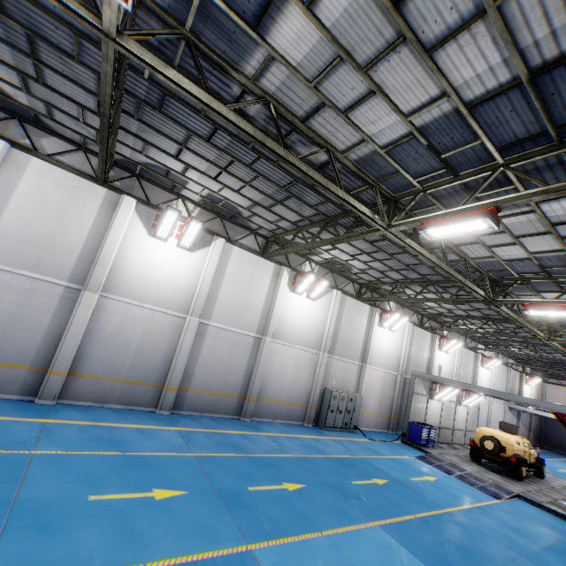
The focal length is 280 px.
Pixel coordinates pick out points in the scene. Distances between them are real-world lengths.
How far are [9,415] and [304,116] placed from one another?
1166 cm

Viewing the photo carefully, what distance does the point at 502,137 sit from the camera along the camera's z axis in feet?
19.3

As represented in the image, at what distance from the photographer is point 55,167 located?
10.2 meters

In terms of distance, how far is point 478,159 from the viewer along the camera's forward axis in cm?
660

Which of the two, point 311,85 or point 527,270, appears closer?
point 311,85

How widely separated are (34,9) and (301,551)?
12.5m

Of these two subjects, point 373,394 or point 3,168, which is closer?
point 3,168

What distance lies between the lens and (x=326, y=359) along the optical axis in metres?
16.8

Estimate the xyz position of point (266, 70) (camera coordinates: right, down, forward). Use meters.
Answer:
(-0.33, -4.35, 5.79)

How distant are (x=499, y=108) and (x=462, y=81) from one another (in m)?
0.96

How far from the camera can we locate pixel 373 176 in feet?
26.7

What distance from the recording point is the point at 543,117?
520cm

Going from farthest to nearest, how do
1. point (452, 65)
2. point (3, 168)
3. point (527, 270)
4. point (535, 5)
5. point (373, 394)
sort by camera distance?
point (373, 394), point (527, 270), point (3, 168), point (452, 65), point (535, 5)

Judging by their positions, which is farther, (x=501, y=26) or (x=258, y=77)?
(x=258, y=77)

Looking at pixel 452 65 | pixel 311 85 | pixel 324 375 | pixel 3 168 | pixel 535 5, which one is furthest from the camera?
pixel 324 375

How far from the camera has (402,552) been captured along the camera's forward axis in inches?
266

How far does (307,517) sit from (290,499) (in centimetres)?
78

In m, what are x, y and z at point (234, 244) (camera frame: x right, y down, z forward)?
(-2.38, -1.90, 13.97)

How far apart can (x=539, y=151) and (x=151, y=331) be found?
1318cm

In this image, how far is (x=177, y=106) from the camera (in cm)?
745

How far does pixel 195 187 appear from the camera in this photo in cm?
1163

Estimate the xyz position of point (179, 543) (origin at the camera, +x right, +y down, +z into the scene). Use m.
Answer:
(-1.92, 4.82, 5.23)

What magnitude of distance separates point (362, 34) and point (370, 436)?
1898cm
